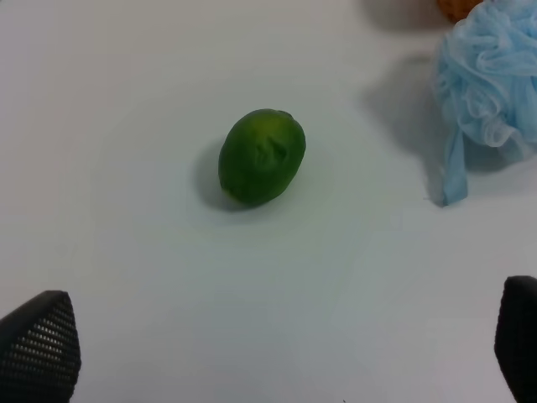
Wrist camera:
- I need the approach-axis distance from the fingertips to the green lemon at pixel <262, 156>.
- 7.1 in
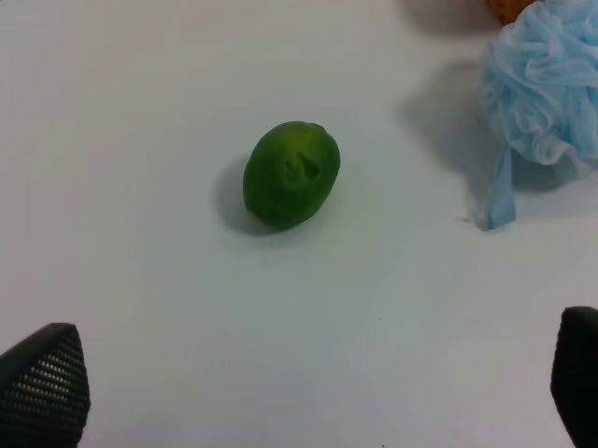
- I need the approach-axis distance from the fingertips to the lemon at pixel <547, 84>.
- 7.5 in
